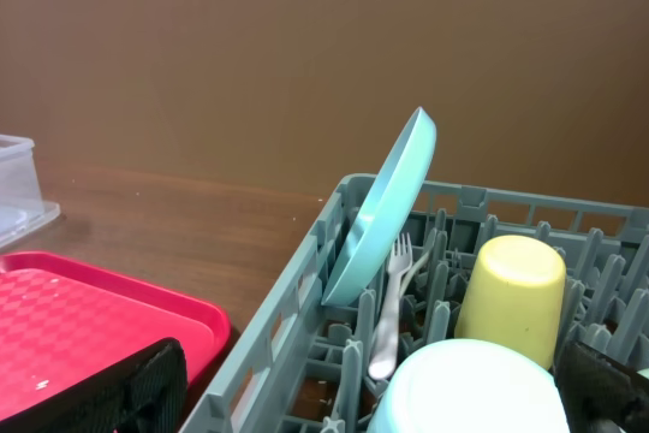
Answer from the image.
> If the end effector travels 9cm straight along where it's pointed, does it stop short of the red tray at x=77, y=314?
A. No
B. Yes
B
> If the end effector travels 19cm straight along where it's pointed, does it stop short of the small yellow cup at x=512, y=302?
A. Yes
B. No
B
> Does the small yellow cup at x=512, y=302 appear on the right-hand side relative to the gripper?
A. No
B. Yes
B
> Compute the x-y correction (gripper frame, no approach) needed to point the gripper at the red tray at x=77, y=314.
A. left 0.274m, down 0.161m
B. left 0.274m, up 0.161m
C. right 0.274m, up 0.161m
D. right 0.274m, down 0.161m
A
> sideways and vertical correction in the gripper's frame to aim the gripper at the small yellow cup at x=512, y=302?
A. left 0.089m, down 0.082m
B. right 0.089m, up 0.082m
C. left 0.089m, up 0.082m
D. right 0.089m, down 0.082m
D
